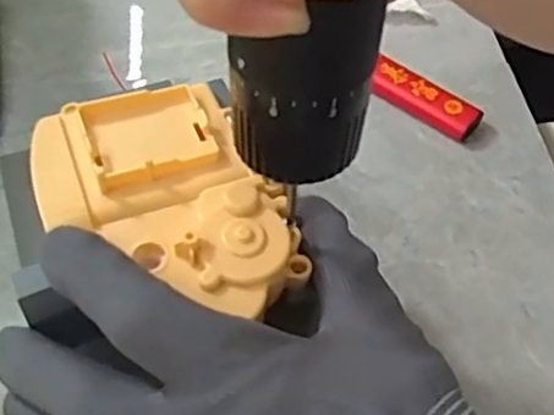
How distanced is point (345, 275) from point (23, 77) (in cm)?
20.0

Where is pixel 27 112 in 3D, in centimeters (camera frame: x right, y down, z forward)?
(-11.3, -4.3, 31.6)

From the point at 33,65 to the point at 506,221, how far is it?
0.745 ft

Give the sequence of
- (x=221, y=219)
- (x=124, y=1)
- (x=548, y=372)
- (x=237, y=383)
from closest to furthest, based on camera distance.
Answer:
(x=237, y=383) < (x=221, y=219) < (x=548, y=372) < (x=124, y=1)

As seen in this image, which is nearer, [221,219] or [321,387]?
[321,387]

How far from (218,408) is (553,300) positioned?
0.157m

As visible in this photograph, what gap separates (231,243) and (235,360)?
0.037 m

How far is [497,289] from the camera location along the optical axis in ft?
0.913

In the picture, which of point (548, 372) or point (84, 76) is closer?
point (548, 372)

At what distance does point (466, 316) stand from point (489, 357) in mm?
17

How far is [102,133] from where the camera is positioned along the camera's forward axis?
9.33 inches

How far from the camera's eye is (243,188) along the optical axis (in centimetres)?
21.4

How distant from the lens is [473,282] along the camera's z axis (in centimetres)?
28.0

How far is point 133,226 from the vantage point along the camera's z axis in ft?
0.722

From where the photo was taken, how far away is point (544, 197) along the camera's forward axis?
0.306m

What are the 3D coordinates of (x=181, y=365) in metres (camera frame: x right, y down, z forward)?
(-0.024, 0.040, 0.180)

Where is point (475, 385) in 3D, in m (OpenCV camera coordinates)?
(0.069, 0.062, 0.254)

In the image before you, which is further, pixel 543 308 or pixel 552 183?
pixel 552 183

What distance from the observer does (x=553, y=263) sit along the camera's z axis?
28.8 cm

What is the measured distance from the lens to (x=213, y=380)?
17.9cm

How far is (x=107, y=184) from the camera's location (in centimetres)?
22.1

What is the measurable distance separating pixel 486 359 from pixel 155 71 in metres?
0.195

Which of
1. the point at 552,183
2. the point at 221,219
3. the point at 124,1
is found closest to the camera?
the point at 221,219
